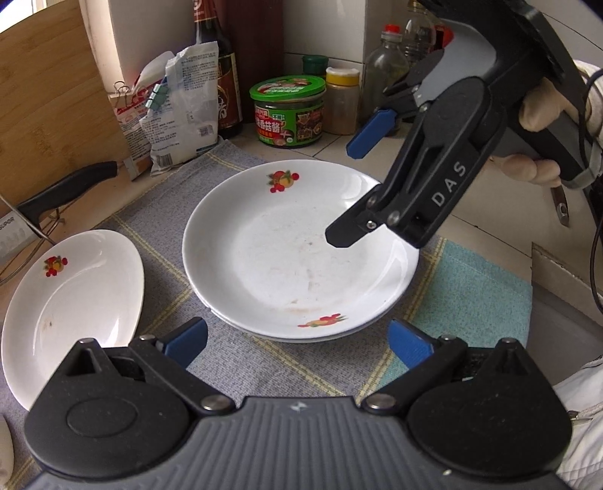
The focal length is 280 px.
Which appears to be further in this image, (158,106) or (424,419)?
(158,106)

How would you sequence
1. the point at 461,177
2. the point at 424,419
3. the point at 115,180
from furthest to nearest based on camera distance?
the point at 115,180 > the point at 461,177 > the point at 424,419

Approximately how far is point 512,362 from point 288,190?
0.237m

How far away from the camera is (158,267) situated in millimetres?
233

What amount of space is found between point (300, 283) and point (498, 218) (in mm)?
254

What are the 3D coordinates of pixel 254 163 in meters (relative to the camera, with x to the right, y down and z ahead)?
(-0.056, -0.112, 0.334)

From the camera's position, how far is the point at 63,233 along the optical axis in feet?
0.885

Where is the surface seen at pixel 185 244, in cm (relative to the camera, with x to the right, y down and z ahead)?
(-8.5, -0.6, 19.8)

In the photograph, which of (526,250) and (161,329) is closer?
(161,329)

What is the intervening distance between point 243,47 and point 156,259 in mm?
320

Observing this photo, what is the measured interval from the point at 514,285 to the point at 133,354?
0.964ft

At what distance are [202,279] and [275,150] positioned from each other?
234 mm

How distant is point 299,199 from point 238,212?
0.059 m

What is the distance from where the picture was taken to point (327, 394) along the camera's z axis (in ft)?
0.539

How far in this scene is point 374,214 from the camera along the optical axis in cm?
13.7

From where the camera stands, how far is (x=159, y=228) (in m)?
0.266

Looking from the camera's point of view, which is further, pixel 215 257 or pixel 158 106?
pixel 158 106

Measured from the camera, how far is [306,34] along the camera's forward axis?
1.166 feet

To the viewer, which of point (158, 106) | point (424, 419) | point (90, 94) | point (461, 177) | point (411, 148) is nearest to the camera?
point (424, 419)

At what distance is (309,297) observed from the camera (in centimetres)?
20.6

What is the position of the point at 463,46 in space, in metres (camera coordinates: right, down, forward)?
(0.088, -0.111, 0.100)

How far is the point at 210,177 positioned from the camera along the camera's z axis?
1.049 feet

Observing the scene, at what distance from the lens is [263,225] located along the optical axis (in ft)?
0.839
